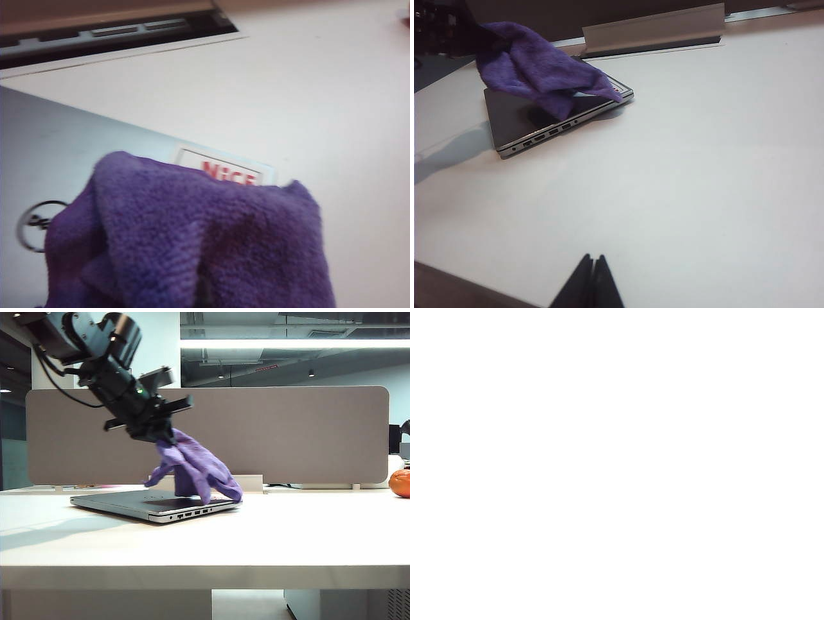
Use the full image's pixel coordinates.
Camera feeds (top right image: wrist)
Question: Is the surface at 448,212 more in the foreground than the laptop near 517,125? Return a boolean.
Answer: true

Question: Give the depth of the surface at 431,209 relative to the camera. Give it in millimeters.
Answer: 371 millimeters

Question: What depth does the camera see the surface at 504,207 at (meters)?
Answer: 0.337 meters

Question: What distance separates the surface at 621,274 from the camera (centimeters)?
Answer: 23.2 centimeters

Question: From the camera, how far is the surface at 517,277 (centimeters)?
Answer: 25.4 centimeters

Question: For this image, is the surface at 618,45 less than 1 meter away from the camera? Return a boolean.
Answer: true

